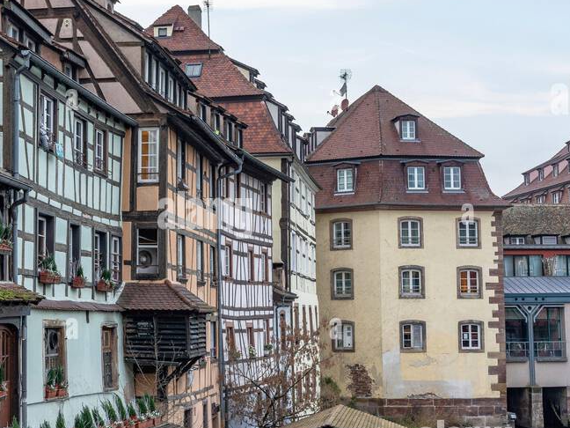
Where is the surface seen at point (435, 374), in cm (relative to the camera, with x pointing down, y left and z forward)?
(743, -693, 4399)

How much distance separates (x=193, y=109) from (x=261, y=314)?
28.0ft

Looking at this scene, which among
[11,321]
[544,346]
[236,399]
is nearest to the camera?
[11,321]

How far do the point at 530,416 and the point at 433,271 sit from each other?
8.27 meters

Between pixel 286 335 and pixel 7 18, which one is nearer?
pixel 7 18

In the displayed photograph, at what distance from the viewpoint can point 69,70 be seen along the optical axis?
2236 centimetres

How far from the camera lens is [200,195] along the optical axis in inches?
1082

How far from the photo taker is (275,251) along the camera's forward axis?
38138 mm

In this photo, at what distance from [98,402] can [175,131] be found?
750cm

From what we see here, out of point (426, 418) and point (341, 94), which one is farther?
point (341, 94)

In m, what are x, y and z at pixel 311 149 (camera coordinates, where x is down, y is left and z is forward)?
(-3.65, -1.48, 54.01)

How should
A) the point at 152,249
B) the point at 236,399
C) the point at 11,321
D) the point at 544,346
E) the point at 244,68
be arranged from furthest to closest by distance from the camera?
1. the point at 544,346
2. the point at 244,68
3. the point at 236,399
4. the point at 152,249
5. the point at 11,321

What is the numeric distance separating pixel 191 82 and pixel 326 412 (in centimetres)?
1168

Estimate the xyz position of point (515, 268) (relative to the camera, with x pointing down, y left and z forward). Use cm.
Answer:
(289, -1217, 5108)

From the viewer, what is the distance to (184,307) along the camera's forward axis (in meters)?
22.2

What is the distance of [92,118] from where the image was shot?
21.2m

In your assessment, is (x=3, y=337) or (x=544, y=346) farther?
(x=544, y=346)

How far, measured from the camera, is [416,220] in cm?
4528

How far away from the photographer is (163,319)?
885 inches

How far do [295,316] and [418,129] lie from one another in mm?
12190

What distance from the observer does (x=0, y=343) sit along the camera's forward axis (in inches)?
645

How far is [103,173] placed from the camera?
22.0 metres

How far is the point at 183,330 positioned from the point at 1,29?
834 centimetres
